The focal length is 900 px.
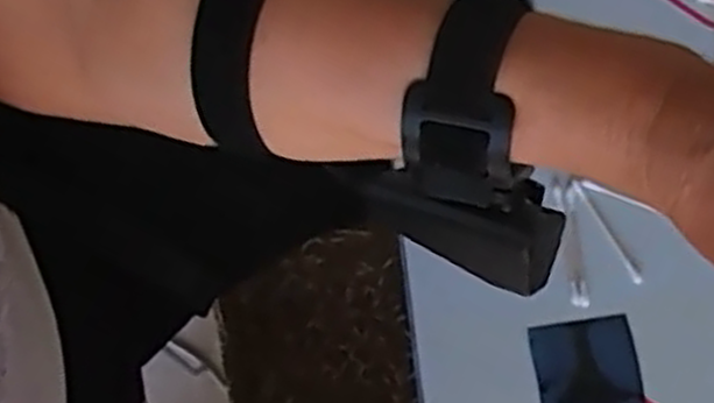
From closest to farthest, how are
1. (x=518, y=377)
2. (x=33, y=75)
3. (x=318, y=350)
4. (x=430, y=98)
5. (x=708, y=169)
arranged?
(x=708, y=169) → (x=430, y=98) → (x=33, y=75) → (x=518, y=377) → (x=318, y=350)

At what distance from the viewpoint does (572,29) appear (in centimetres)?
28.0

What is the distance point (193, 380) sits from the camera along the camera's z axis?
94.7cm

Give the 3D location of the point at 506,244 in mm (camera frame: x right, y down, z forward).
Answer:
(51, 15, 306)

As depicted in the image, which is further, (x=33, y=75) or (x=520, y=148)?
(x=33, y=75)

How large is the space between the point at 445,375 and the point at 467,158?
0.833 ft

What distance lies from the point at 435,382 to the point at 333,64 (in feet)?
0.897

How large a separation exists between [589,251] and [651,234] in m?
0.038

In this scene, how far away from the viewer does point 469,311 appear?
1.709ft

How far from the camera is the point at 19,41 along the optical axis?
0.298m

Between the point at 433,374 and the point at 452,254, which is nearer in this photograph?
the point at 452,254

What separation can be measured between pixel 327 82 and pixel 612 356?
30.2 cm

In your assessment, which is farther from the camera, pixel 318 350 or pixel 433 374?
pixel 318 350

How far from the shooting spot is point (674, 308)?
51.1 cm

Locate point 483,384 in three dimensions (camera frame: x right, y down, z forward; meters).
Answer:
(0.072, 0.104, 0.506)

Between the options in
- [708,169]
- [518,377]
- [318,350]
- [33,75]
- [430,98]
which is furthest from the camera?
[318,350]

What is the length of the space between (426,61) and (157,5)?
0.292 ft

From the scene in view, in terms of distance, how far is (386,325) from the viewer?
0.936 metres

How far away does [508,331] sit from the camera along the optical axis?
0.516 m

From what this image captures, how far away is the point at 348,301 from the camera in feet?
3.098

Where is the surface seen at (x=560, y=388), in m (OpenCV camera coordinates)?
(0.116, 0.106, 0.505)

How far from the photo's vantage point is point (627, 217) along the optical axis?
528 mm

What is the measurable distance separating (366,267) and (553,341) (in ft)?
1.477
